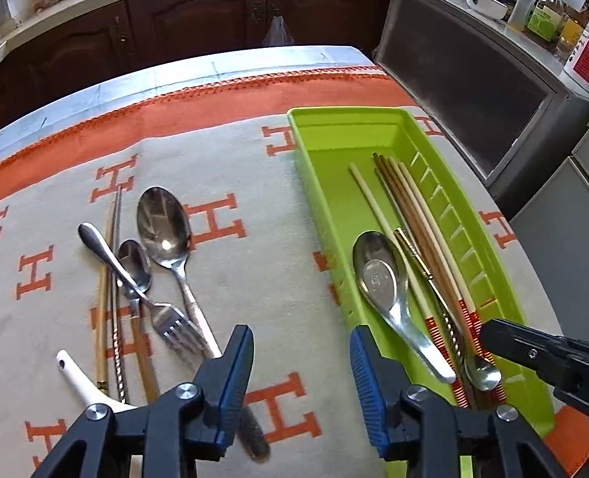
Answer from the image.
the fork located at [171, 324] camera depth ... 18.6 centimetres
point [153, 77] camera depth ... 36.1 centimetres
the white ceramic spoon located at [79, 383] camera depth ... 14.9 centimetres
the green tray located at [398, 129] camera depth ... 27.5 centimetres
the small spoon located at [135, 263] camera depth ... 20.0 centimetres
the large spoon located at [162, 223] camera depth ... 20.8 centimetres
